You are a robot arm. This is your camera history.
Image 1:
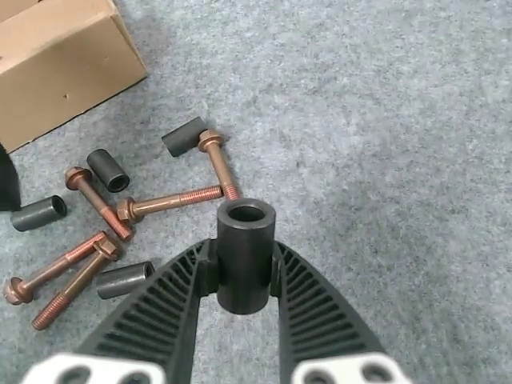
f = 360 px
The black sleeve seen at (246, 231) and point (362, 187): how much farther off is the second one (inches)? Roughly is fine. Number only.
5
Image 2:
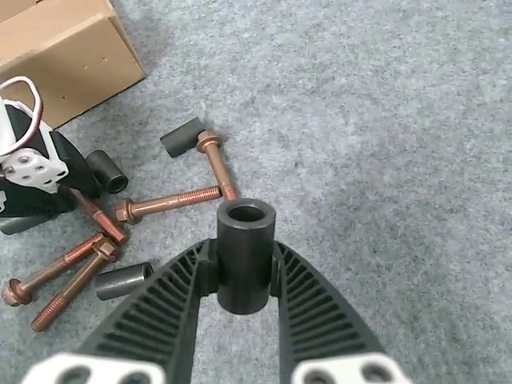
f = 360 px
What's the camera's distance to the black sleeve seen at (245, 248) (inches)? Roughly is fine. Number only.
5
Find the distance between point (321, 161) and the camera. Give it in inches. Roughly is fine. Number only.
10
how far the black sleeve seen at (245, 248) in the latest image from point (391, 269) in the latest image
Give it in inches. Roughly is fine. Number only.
6
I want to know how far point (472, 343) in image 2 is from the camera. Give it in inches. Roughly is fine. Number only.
8
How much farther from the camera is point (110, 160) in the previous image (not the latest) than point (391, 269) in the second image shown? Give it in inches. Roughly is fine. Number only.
2
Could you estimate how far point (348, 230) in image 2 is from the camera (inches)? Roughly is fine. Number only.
10
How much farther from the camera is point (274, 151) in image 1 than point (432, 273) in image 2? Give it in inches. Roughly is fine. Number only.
2
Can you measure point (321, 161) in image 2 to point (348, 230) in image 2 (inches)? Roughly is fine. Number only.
2
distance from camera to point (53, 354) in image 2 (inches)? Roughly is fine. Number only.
9
